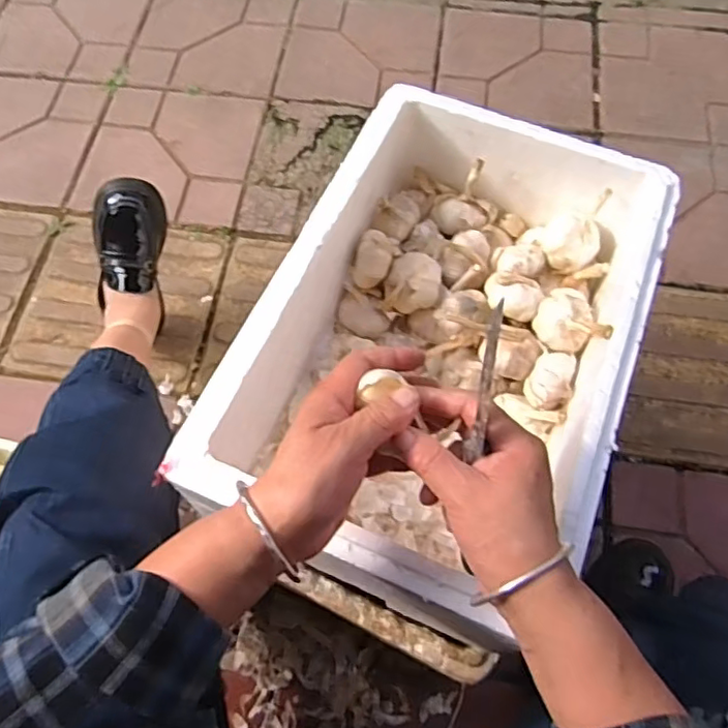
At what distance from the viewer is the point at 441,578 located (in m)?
0.400

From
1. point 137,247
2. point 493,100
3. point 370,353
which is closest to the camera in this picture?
point 370,353

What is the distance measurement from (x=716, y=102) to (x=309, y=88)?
76.9cm

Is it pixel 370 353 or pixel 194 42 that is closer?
pixel 370 353

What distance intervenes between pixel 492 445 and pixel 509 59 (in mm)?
1106

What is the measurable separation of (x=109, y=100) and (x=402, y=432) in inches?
43.46

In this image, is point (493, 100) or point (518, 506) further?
point (493, 100)

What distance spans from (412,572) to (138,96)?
1.104 metres

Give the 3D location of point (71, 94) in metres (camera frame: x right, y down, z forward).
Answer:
(-0.558, -0.515, 1.170)

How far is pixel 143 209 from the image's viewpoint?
0.819 meters

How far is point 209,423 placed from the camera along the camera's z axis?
0.443 m

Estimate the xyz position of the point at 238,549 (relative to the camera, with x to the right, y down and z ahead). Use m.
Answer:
(-0.063, 0.093, 0.306)

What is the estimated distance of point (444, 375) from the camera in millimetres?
609

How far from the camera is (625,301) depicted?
523 mm

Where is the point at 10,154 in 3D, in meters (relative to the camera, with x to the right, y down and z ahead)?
(-0.639, -0.379, 1.107)

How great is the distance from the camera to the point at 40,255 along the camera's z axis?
102.2 centimetres

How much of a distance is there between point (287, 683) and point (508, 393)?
0.467 m

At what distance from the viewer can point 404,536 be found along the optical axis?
544mm

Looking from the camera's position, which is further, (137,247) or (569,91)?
(569,91)

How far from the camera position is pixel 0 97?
1161 millimetres

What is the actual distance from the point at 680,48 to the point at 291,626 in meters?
1.268

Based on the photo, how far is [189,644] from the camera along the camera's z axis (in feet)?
0.981

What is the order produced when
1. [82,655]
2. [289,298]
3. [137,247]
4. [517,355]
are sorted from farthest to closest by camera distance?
[137,247]
[517,355]
[289,298]
[82,655]
